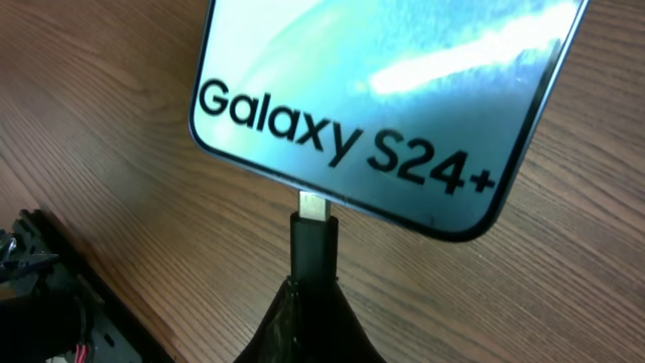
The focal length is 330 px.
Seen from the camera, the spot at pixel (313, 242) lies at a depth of 8cm.
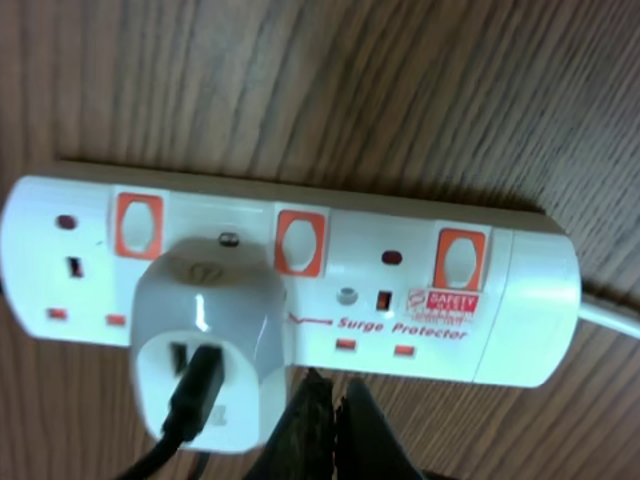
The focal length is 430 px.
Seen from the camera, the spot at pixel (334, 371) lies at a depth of 20cm.
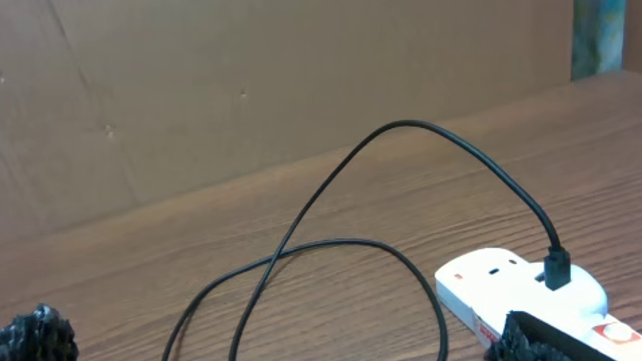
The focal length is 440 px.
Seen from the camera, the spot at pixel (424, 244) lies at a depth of 41cm.
